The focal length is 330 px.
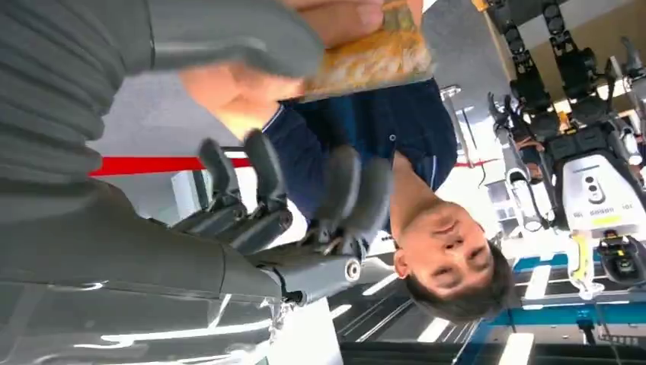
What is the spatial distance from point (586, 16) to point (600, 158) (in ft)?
4.79

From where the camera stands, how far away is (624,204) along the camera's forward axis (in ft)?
5.24

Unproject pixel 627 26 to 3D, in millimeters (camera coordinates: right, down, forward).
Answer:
(2152, -1122, 2321)

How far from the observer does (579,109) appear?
68.22 inches

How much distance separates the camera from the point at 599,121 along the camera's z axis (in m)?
1.71

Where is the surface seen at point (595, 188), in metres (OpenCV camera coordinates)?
(1.383, 0.017, 1.659)

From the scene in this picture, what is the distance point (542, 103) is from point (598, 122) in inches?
11.03

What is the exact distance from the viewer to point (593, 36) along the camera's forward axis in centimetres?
242.2

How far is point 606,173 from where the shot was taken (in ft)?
5.35

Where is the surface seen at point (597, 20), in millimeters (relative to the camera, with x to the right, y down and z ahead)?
(2006, -1209, 2392)

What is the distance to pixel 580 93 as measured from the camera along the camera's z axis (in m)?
1.72

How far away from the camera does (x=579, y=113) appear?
1.74 meters

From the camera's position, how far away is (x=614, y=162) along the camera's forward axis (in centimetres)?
161.5

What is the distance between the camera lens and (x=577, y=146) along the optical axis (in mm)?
1743
